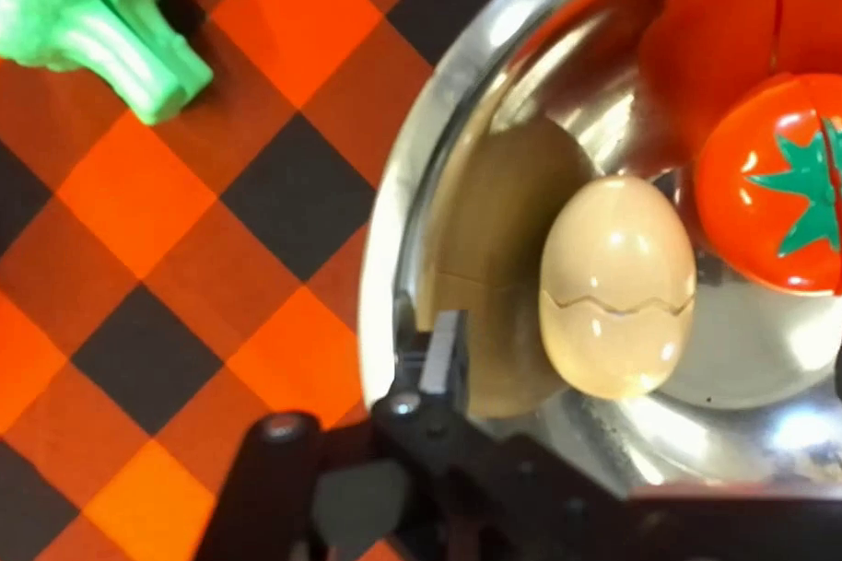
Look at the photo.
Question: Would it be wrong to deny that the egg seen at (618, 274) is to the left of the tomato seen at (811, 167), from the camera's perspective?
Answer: yes

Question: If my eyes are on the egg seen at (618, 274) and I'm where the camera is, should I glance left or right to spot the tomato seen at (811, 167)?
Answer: right

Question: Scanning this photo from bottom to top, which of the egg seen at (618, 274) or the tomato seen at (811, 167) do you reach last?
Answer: the tomato

